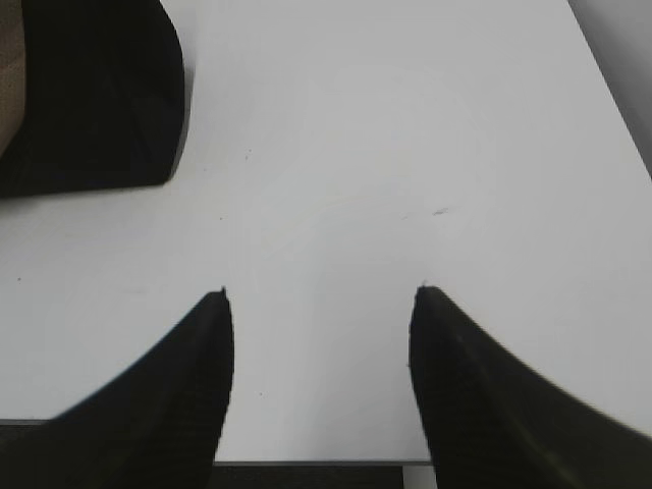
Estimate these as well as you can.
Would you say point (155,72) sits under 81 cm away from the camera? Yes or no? yes
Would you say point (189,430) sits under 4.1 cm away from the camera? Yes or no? no
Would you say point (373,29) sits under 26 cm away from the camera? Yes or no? no
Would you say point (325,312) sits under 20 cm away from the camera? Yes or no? no
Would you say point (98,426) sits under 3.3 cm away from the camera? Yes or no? no
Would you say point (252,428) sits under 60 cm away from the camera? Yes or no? yes
